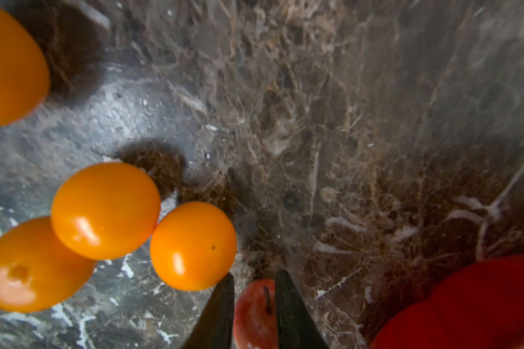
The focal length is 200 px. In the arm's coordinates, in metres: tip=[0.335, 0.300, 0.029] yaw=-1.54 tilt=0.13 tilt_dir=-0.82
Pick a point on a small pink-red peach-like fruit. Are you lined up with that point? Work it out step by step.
Small pink-red peach-like fruit: at (251, 313)
Spot straight below the gripper: (252, 255)
Gap right in the picture ≈ -0.002 m
Gap up in the picture ≈ -0.008 m
Picture right, in the arm's axes = (cos(yaw), sin(yaw)) = (cos(-1.54), sin(-1.54)) = (0.031, -1.000)
Picture up, in the arm's axes = (-sin(yaw), cos(yaw)) = (1.000, 0.031)
Move = gap right × picture right + gap up × picture up = -0.002 × (0.031, -1.000) + (-0.008) × (1.000, 0.031) = (-0.008, 0.002) m
Target = tip + move = (0.335, 0.300) + (-0.008, 0.002) = (0.327, 0.302) m
Length of the move = √((-0.008)² + 0.002²) = 0.008 m
Lined up (within 0.02 m)? 0.008 < 0.02, so yes
